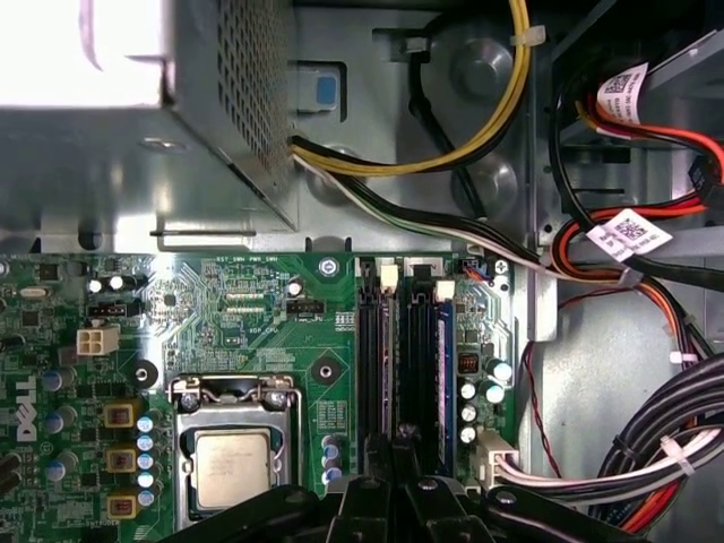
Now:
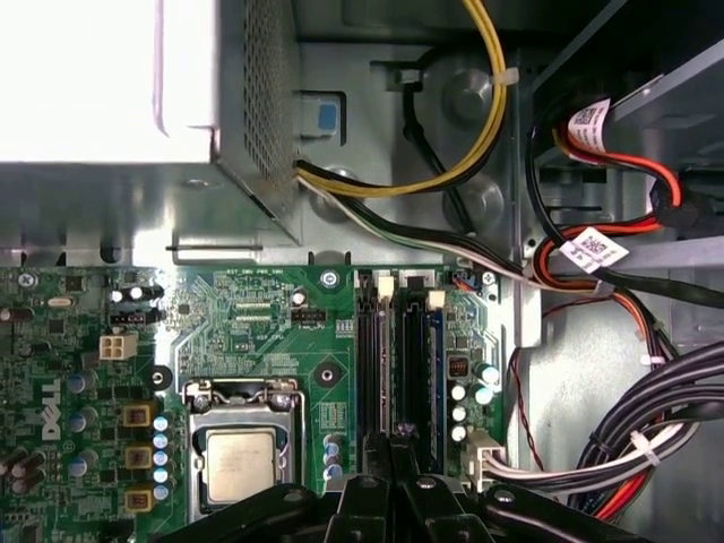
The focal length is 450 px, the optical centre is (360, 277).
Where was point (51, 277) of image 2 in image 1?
[24, 265]
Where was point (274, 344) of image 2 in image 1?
[268, 338]
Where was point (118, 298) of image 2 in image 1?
[97, 288]
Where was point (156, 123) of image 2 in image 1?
[85, 52]
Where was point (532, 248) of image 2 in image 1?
[549, 234]
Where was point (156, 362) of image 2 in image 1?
[140, 357]
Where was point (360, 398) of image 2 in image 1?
[361, 397]
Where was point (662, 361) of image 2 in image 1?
[695, 359]
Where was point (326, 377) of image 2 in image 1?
[324, 373]
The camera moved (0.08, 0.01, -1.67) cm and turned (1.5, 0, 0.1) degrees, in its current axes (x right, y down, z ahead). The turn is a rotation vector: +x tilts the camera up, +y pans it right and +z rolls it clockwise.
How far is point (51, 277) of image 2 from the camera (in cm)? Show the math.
In image 1: (24, 265)
Lens distortion: small
Without the rotation = (24, 265) rotated by (-1.5, 0, -0.1) degrees = (24, 277)
Parallax in x = 24 - 51 = -27 px
Pixels from centre = 24 - 360 = -336 px
Depth = (focal length * move right - pixels from centre * move ahead) / parallax = (450 * 0.08 - (-336) * (-1.67)) / (-27) = (36 - 561.12) / (-27) = -525.12 / (-27) = 19.4 cm
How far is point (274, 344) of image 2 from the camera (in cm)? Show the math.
In image 1: (268, 338)
Lens distortion: small
Without the rotation = (268, 338) rotated by (-1.5, 0, -0.1) degrees = (268, 350)
Parallax in x = 268 - 274 = -6 px, too small to triangulate
Estimated depth ≈ 20.2 cm
